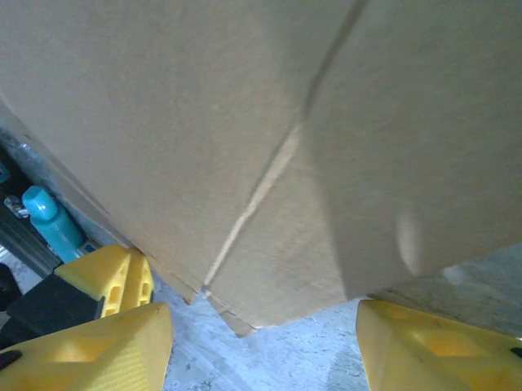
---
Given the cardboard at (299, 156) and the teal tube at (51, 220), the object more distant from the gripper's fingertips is the teal tube.
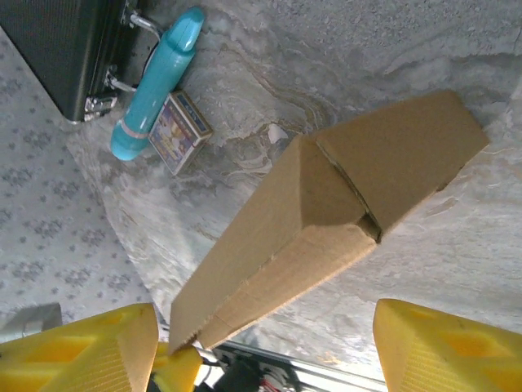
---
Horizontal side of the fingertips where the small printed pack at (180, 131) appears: left
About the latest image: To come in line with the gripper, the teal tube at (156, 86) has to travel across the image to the right.
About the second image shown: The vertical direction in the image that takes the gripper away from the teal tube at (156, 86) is down.
